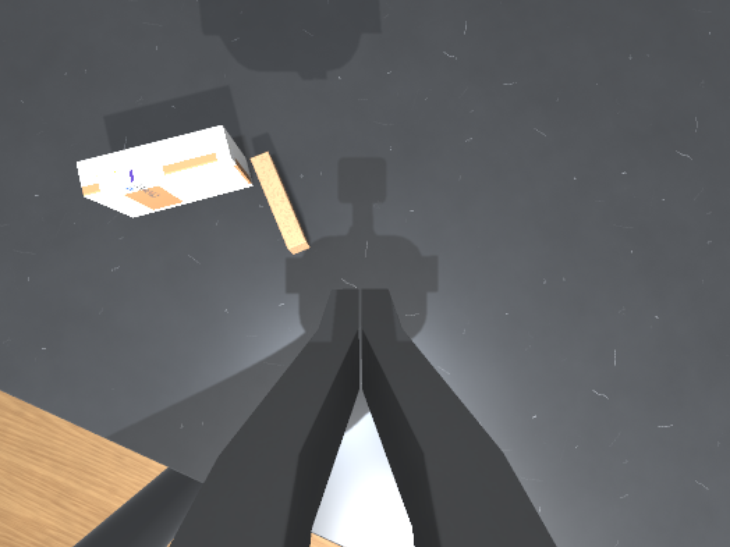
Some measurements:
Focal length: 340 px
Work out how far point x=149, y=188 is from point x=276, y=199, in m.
0.09

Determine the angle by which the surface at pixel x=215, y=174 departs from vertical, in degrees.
0

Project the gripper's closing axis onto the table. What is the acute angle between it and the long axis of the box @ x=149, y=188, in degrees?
16

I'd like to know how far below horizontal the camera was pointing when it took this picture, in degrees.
83

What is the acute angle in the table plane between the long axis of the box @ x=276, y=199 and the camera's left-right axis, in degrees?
67

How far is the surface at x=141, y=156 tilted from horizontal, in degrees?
0

